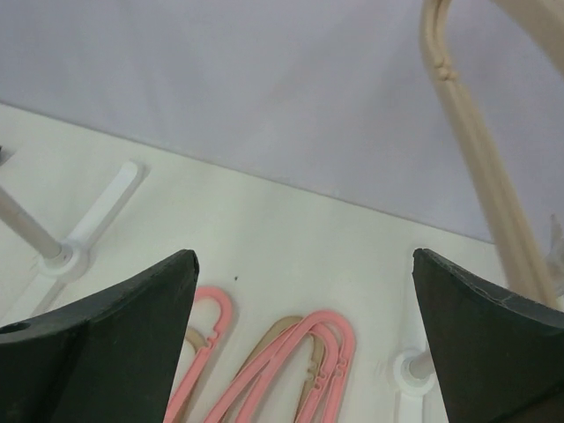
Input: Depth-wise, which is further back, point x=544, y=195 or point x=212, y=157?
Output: point x=212, y=157
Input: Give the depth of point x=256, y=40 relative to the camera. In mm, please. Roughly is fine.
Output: 448mm
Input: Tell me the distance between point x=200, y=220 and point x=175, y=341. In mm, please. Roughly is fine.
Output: 490mm
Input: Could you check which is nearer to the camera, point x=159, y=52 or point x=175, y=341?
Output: point x=175, y=341
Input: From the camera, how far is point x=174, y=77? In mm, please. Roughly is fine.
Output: 536mm
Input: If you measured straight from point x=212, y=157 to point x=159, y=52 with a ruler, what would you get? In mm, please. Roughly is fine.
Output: 191mm
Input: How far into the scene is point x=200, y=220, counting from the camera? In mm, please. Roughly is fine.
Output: 608mm
